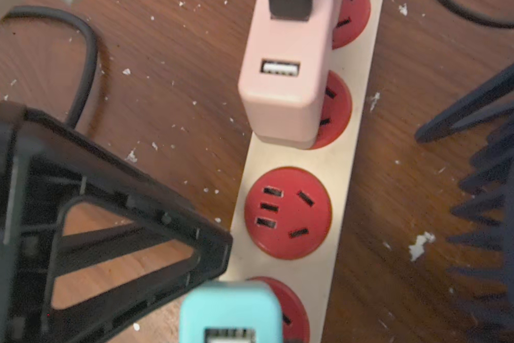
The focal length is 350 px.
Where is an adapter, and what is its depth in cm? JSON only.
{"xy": [283, 68], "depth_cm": 10.7}
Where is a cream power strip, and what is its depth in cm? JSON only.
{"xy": [287, 197], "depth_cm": 13.9}
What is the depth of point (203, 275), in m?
0.119
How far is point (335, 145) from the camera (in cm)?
14.0
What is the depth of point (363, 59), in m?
0.145
